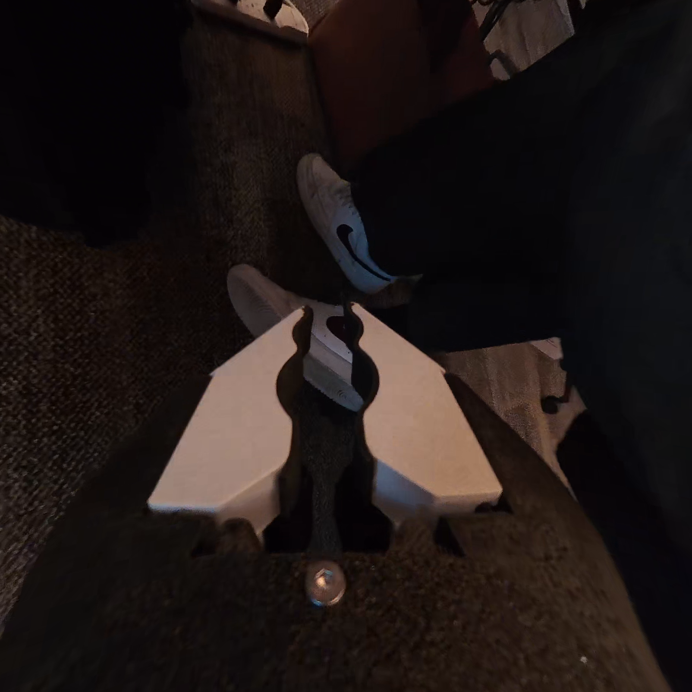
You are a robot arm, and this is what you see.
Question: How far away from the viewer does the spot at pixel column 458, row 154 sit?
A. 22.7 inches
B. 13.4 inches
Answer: B

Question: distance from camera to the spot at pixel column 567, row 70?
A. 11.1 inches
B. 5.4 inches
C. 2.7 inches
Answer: A

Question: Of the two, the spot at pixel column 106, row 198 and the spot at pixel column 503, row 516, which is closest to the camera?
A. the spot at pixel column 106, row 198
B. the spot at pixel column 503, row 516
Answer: B

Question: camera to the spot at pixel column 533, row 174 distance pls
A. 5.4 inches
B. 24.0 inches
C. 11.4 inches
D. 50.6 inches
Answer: C

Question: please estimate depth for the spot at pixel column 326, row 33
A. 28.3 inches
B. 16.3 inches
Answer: A

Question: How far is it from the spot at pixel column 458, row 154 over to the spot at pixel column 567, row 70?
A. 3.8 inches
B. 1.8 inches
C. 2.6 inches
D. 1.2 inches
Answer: A

